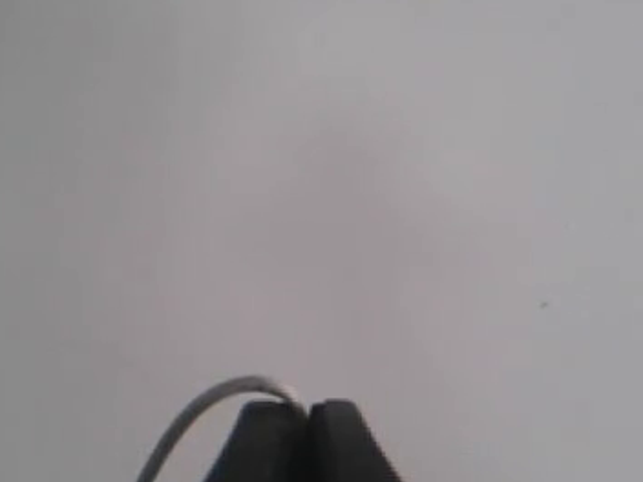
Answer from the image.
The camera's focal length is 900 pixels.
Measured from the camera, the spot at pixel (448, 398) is 596 mm away.
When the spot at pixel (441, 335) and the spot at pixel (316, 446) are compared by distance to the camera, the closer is the spot at pixel (316, 446).
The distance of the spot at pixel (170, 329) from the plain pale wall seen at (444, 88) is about 264 mm.
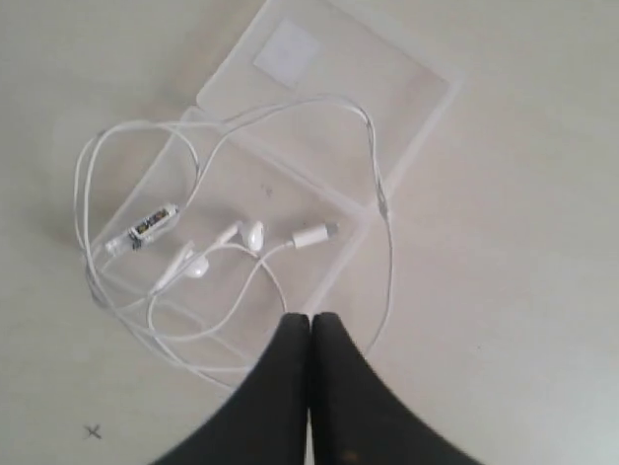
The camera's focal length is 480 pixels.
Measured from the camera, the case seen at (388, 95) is 272 mm away.
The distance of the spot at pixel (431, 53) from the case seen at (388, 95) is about 35 mm.
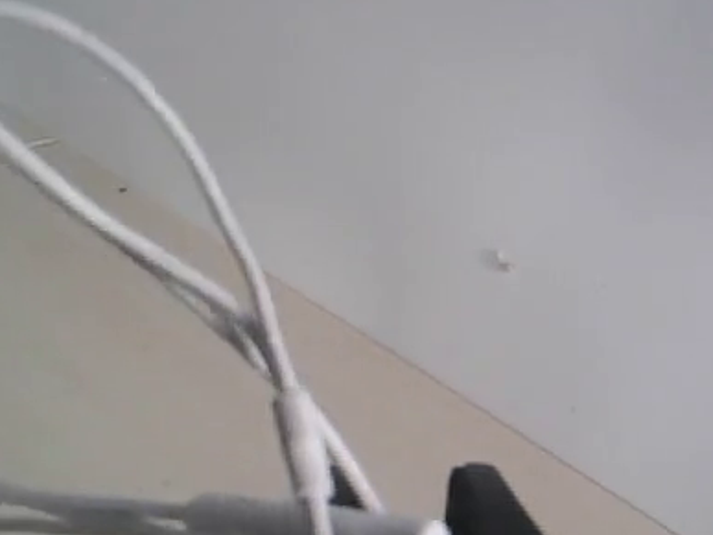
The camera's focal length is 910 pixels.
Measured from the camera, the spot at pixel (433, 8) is 609 mm away.
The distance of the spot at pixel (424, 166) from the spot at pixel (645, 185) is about 169 mm.
